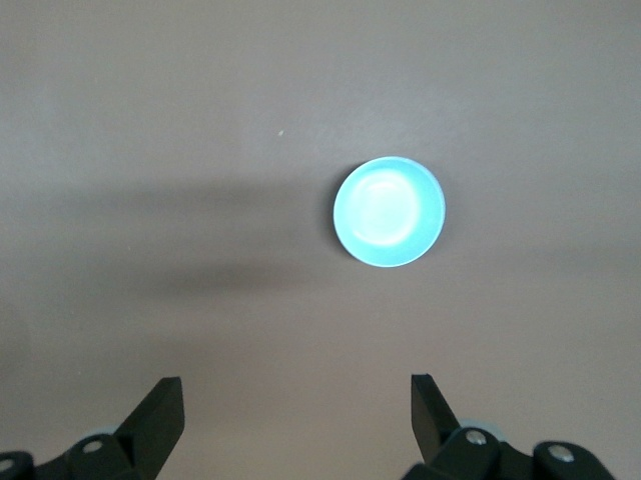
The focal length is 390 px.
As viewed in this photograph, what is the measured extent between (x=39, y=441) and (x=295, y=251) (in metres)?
0.415

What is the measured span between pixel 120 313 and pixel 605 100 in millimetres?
621

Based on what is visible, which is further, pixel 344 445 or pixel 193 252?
pixel 344 445

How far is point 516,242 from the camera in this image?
0.468 meters

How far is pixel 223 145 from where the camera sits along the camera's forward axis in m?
0.434

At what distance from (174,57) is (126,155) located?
0.120 m

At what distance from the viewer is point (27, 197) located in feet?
1.435

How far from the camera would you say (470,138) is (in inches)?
17.42

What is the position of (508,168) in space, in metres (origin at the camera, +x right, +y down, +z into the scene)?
(0.216, -0.086, 0.450)

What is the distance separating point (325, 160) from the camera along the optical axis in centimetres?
44.2

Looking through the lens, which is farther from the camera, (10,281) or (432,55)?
(10,281)

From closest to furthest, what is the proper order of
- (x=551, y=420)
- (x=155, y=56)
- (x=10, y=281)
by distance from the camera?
(x=155, y=56)
(x=10, y=281)
(x=551, y=420)

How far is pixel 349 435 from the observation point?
510mm

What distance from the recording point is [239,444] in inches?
19.94

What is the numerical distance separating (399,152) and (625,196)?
0.280 metres

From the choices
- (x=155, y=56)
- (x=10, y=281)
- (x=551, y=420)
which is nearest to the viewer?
(x=155, y=56)

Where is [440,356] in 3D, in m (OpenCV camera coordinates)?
(0.150, 0.147, 0.493)

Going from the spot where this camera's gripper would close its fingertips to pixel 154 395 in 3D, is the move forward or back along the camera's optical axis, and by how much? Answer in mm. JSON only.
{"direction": "back", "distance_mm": 32}

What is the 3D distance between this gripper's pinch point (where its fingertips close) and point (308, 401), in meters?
0.366

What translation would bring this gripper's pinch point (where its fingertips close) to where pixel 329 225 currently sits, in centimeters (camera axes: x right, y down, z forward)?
(1.8, -7.9, 29.4)

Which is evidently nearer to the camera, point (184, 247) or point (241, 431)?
point (184, 247)

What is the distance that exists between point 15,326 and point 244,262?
29.1 cm

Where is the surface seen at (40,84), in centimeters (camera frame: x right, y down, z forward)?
(-30.5, -17.0, 41.5)

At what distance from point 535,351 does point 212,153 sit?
0.470 metres

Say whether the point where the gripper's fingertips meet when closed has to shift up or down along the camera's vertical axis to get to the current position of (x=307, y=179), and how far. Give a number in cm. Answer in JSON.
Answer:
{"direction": "up", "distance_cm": 13.1}

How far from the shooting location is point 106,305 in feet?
1.527

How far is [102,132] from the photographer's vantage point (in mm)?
427
